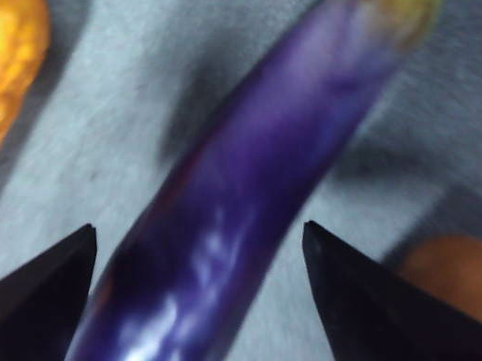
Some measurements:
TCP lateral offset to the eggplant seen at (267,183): Right: 1.8 centimetres
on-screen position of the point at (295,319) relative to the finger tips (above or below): Below
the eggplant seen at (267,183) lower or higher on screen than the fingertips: Higher
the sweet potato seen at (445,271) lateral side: Right
